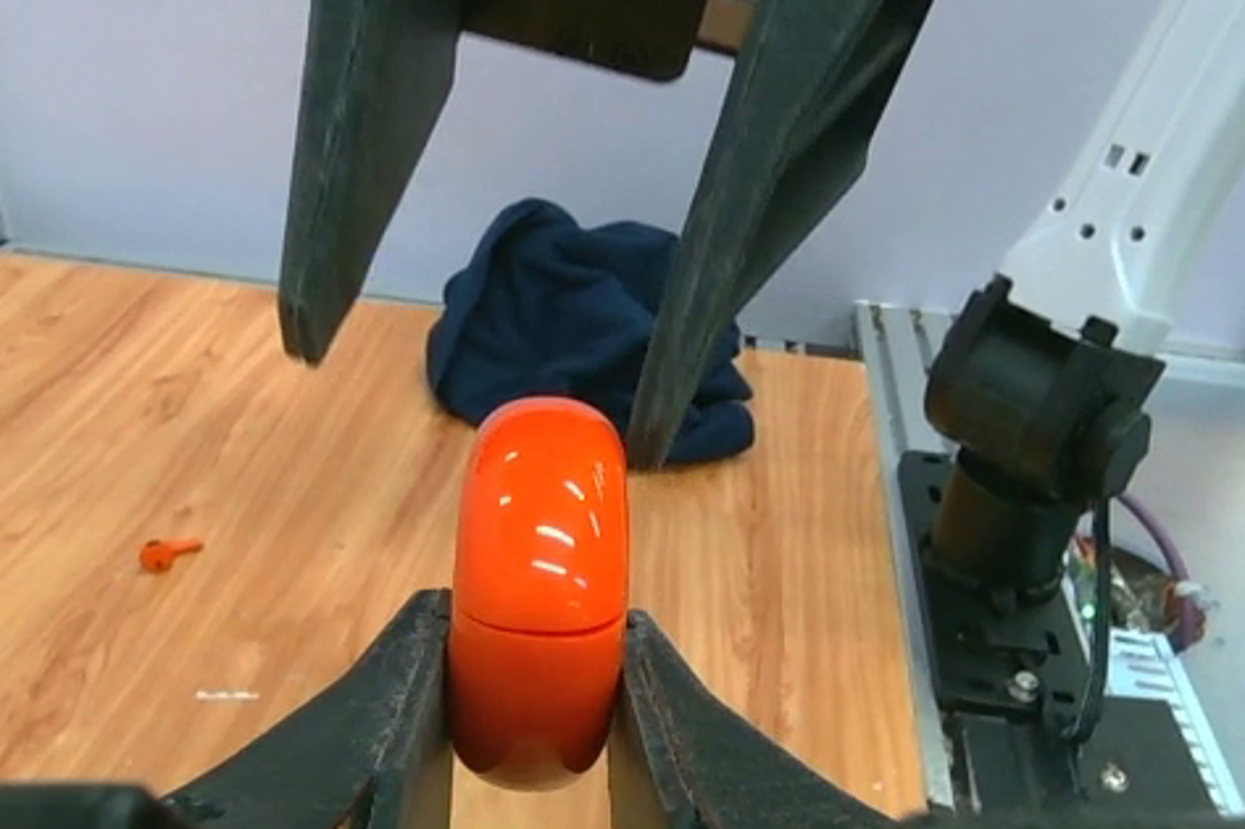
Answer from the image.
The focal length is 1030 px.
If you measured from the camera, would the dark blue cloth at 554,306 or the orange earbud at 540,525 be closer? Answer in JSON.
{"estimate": "orange earbud"}
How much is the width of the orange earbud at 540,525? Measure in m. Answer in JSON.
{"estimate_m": 0.019}
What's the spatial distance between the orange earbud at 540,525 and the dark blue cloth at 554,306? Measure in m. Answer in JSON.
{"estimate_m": 0.516}
